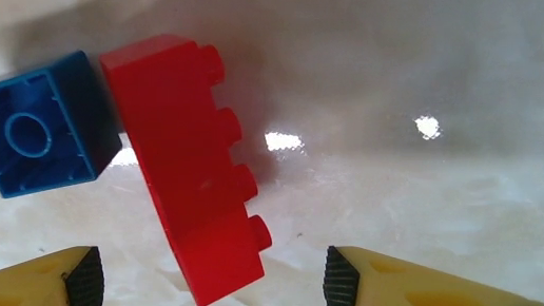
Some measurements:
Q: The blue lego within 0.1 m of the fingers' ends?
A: Yes.
